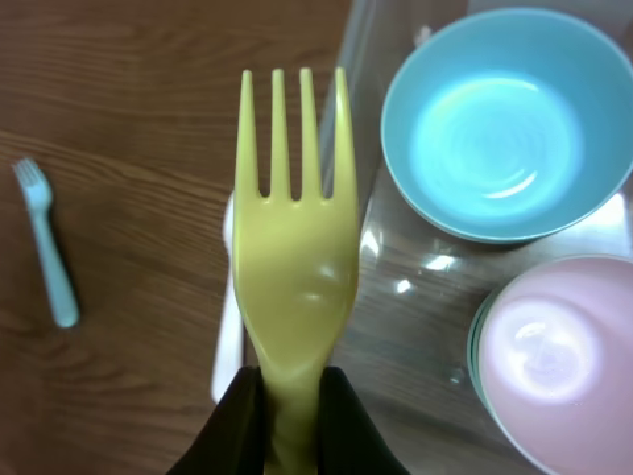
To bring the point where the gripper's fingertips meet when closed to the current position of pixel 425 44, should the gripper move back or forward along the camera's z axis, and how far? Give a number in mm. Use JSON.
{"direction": "forward", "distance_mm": 137}

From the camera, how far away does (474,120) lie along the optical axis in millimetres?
266

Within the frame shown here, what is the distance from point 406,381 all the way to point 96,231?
276mm

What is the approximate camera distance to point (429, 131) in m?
0.268

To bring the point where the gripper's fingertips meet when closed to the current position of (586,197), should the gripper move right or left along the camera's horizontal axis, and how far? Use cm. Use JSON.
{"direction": "right", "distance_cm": 14.0}

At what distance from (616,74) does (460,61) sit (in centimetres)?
7.5

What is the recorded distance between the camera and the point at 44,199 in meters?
0.366

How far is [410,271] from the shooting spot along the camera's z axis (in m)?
0.287

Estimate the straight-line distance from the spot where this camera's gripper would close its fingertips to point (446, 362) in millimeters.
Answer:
205

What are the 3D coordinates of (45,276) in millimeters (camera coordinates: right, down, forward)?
(-241, 35, 364)

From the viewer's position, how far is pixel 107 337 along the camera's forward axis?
0.340 meters

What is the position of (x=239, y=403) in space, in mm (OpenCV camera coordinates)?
(-13, 29, 74)

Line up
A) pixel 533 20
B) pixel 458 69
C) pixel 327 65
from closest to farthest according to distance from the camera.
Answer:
pixel 533 20
pixel 458 69
pixel 327 65

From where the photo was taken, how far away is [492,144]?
0.263m

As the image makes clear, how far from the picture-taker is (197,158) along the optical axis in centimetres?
33.8

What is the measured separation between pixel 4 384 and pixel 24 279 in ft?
0.312

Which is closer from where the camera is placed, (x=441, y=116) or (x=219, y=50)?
(x=441, y=116)

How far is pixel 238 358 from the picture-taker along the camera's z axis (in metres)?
0.304

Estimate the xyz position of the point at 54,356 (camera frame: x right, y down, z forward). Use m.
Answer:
(-0.225, 0.103, 0.352)

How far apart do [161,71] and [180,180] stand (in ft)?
0.328

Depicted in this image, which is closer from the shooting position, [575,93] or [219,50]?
[575,93]

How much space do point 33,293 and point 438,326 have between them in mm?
342

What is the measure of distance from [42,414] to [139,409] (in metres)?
0.099

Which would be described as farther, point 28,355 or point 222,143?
point 28,355

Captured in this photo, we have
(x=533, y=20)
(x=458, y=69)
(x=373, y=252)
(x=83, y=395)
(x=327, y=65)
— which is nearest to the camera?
(x=533, y=20)

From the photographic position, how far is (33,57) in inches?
15.72

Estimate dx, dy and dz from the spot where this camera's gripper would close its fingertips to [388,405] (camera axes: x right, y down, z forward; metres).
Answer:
(0.053, 0.074, 0.186)
